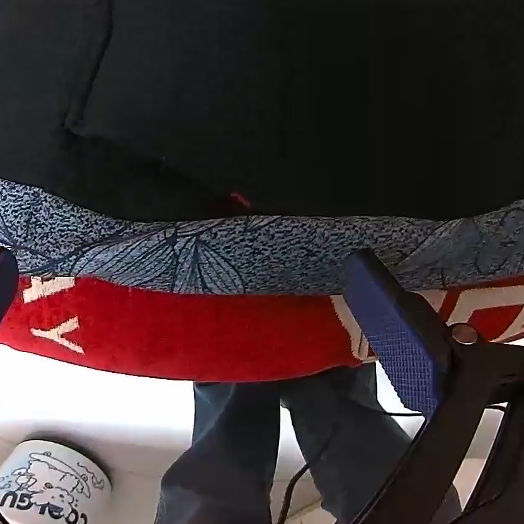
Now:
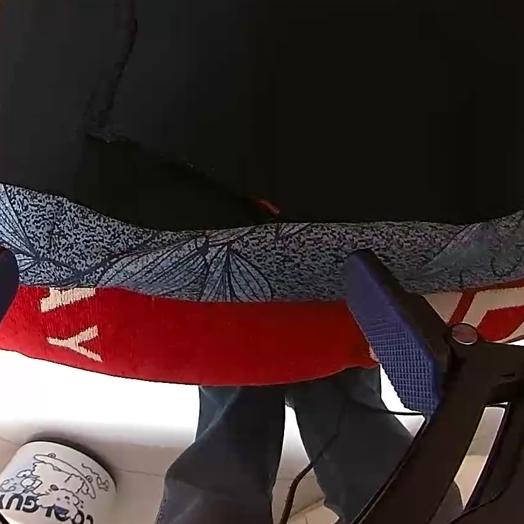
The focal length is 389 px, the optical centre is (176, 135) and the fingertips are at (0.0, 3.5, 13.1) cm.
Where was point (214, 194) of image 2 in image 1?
[188, 187]
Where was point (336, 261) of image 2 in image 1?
[308, 255]
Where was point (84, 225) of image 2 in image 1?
[59, 215]
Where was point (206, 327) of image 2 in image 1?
[181, 319]
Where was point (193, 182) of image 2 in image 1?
[164, 174]
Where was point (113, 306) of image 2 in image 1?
[91, 297]
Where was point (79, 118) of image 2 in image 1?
[56, 114]
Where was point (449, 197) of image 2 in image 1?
[431, 195]
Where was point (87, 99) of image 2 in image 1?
[64, 96]
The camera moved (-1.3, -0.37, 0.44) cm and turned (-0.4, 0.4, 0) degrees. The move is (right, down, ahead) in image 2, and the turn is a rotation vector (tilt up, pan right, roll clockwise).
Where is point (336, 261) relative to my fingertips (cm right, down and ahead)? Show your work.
Same point in image 1: (308, 255)
Lens distortion: too large to triangulate
Depth by eye ≈ 14.9 cm
Right of the camera ≈ 6.8 cm
Down from the camera ≈ 5.4 cm
From the fingertips = (right, down, depth) − fingertips = (6.8, 5.4, 14.9) − (0.0, 3.5, 13.1) = (6.8, 1.9, 1.8) cm
Between the fingers? no
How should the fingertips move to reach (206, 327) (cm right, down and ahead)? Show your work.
Same point in image 1: (181, 319)
Lens distortion: noticeable, but triangulation still works here
Corrected for the turn = (181, 319) rotated by (0.4, -0.4, 0) degrees = (178, 316)
Shift in x = 178 − 206 = -28 px
Pixels from centre = 178 − 176 = 2 px
Depth = (focal length × move right − pixels from centre × move ahead) ÷ shift = (389 × (-1.3) − 2 × 0.44) ÷ (-28) = (-505.7 − 0.88) ÷ (-28) = -506.58 ÷ (-28) = 18.1 cm
Right of the camera ≈ 1.5 cm
Down from the camera ≈ 9.8 cm
From the fingertips = (right, down, depth) − fingertips = (1.5, 9.8, 18.1) − (0.0, 3.5, 13.1) = (1.5, 6.3, 5.0) cm
Between the fingers? no
